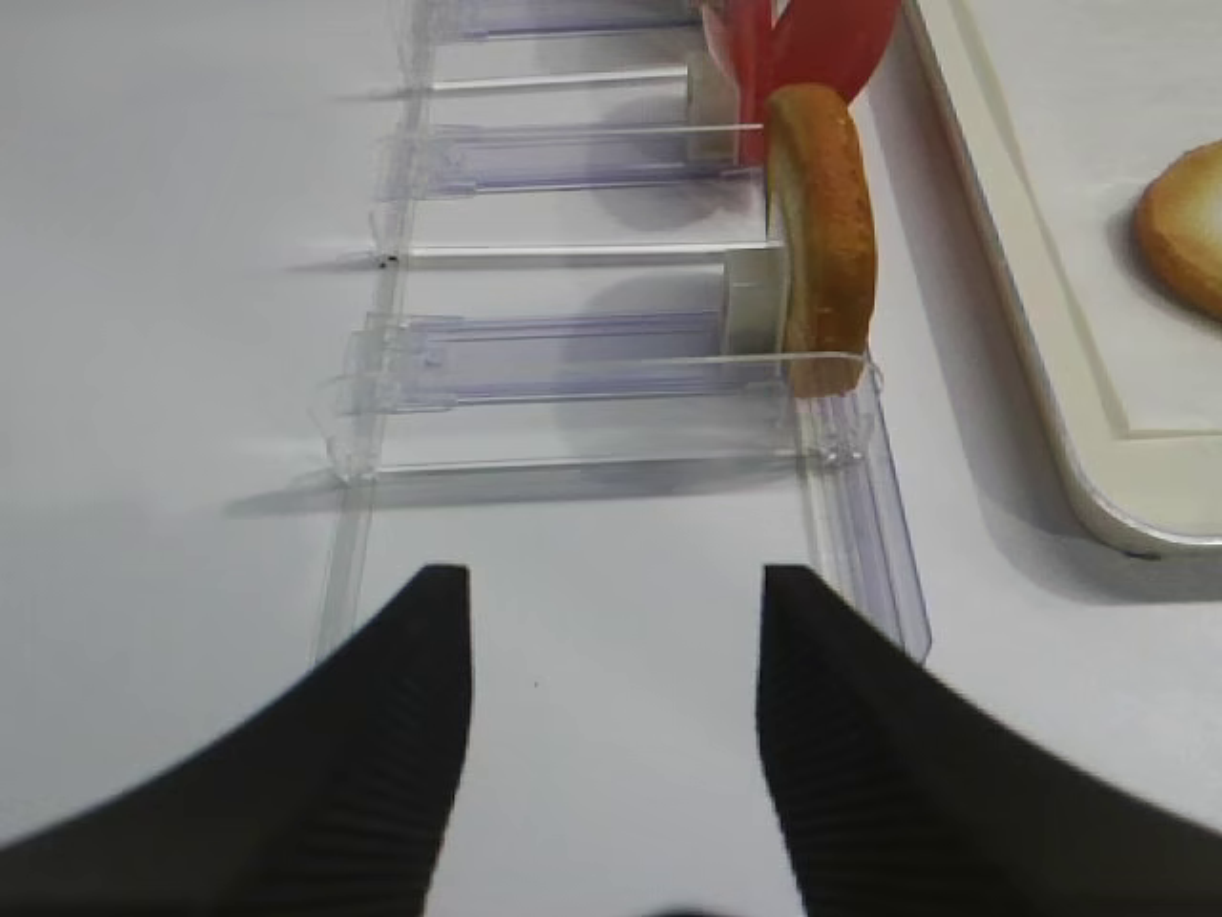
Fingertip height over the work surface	0.164m
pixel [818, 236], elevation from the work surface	0.089m
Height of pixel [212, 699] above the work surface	0.000m
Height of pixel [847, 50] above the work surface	0.059m
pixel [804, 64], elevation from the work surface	0.047m
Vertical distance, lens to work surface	0.280m
